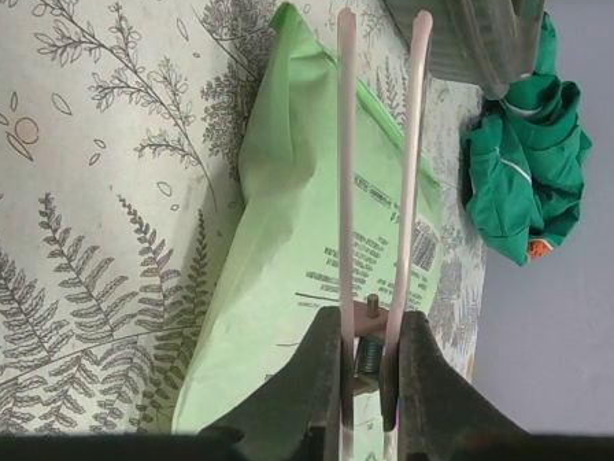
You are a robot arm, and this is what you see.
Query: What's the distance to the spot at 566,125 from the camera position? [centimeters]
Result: 67
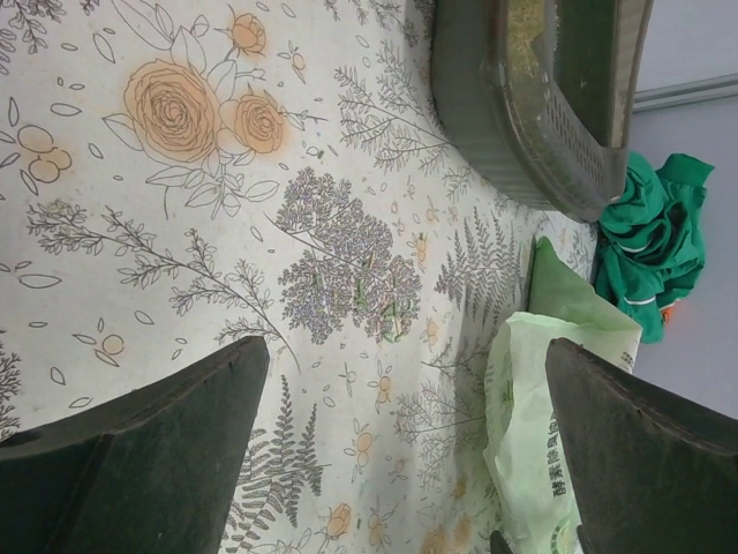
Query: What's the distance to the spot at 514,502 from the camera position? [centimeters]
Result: 36
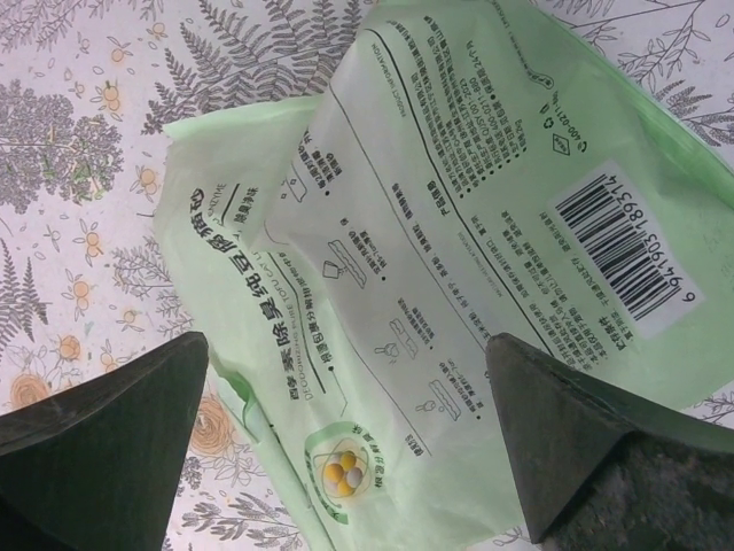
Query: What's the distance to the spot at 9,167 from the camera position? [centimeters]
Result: 34
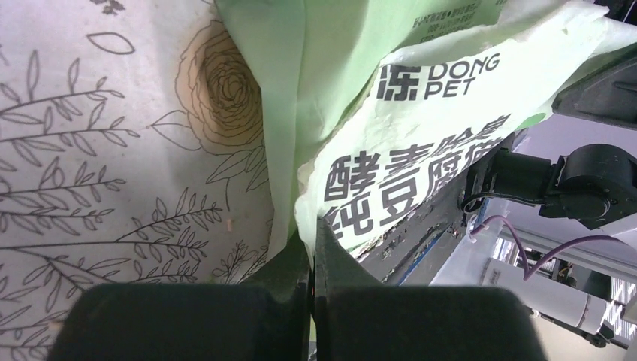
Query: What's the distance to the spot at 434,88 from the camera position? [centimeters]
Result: 12
